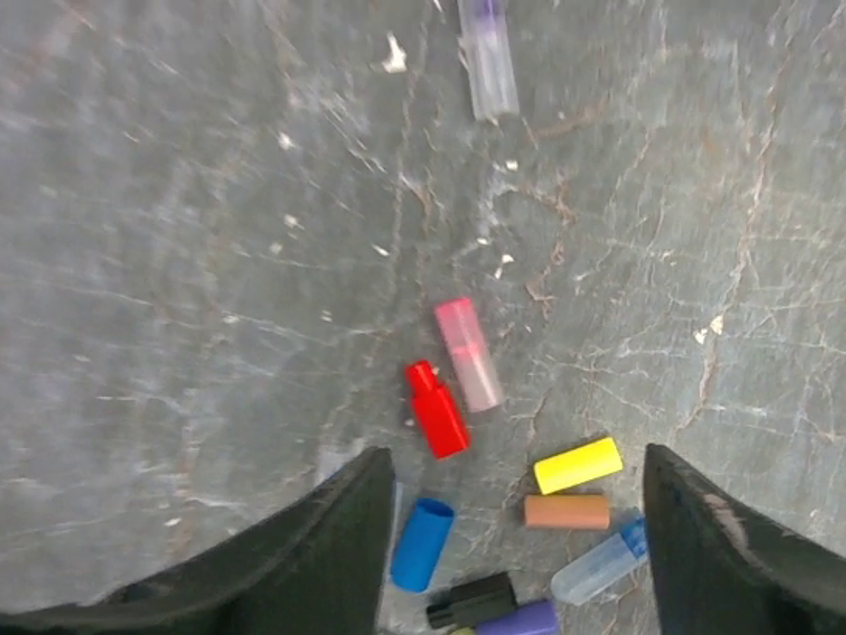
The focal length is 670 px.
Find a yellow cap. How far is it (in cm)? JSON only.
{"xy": [585, 463], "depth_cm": 24.1}
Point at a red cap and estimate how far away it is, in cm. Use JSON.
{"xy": [434, 403], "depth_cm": 23.1}
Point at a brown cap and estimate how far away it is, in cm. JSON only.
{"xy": [554, 512], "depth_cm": 24.3}
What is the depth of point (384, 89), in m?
0.223
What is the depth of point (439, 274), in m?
0.235
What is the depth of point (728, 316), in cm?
24.1
